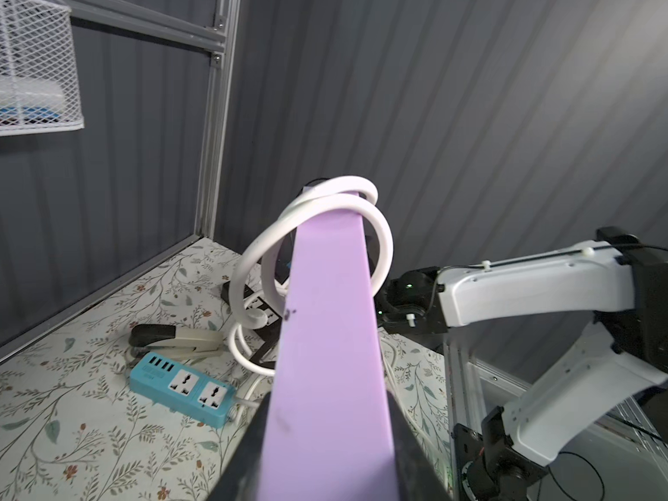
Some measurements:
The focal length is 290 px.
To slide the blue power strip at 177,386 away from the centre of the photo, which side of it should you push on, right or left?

right

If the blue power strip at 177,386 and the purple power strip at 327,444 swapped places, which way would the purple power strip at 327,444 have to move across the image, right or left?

left

